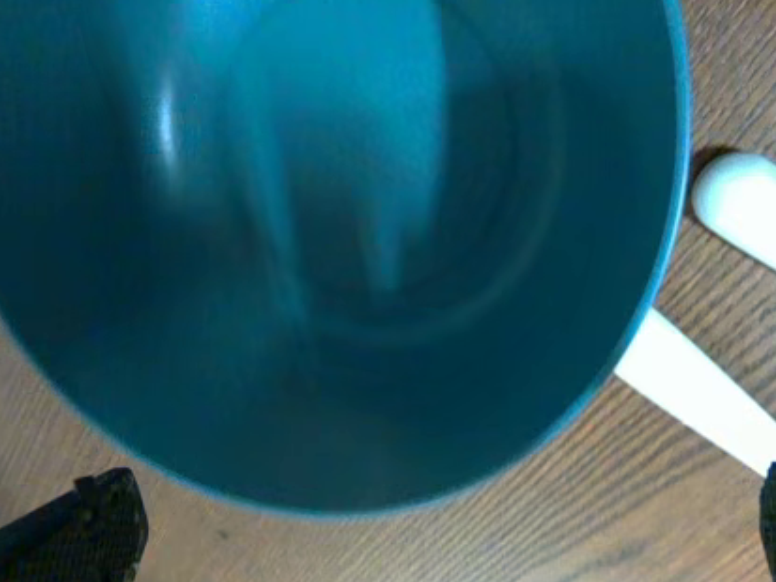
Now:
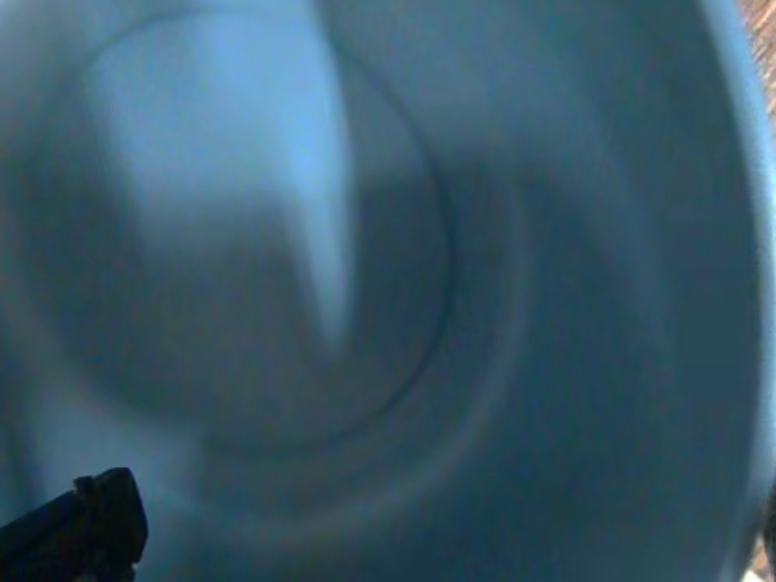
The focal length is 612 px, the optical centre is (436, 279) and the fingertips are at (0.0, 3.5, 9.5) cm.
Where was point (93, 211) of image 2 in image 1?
[263, 123]
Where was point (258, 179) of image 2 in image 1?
[380, 95]
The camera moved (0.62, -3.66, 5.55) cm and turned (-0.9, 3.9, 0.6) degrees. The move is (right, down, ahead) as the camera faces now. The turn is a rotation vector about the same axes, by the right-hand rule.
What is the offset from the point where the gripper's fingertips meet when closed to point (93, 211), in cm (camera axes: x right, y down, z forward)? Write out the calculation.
In image 1: (263, 123)
Lens distortion: small
Without the rotation = (263, 123) rotated by (0.9, -3.9, -0.6) degrees = (214, 111)
Disparity in x = 214 - 93 = 121 px
Pixels from centre = 214 - 436 = -222 px
Depth = (focal length * move right - pixels from centre * move ahead) / disparity = (612 * 0.62 - (-222) * 5.55) / 121 = (379.44 - (-1232.1)) / 121 = 1611.54 / 121 = 13.3 cm
Right of the camera = (x - centre x) * depth / focal length = (93 - 436) * 13.3 / 612 = -7.5 cm
Down from the camera = (y - centre y) * depth / focal length = (211 - 279) * 13.3 / 612 = -1.5 cm
From the fingertips = (right, down, depth) - fingertips = (-7.5, -1.5, 13.3) - (0.0, 3.5, 9.5) = (-7.5, -5.0, 3.8) cm
Would closing now pinch that exact spot? no
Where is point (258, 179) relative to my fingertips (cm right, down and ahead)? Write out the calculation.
In image 1: (380, 95)
Lens distortion: small
Without the rotation = (380, 95) rotated by (0.9, -3.9, -0.6) degrees = (335, 84)
Disparity in y = 84 - 179 = -95 px
Pixels from centre = 84 - 279 = -195 px
Depth = (focal length * move down - pixels from centre * move ahead) / disparity = (612 * (-3.66) - (-195) * 5.55) / (-95) = (-2239.92 - (-1082.25)) / (-95) = -1157.67 / (-95) = 12.2 cm
Right of the camera = (x - centre x) * depth / focal length = (258 - 436) * 12.2 / 612 = -3.5 cm
Down from the camera = (y - centre y) * depth / focal length = (179 - 279) * 12.2 / 612 = -2.0 cm
From the fingertips = (right, down, depth) - fingertips = (-3.5, -2.0, 12.2) - (0.0, 3.5, 9.5) = (-3.5, -5.5, 2.7) cm
Would closing now pinch that exact spot? no
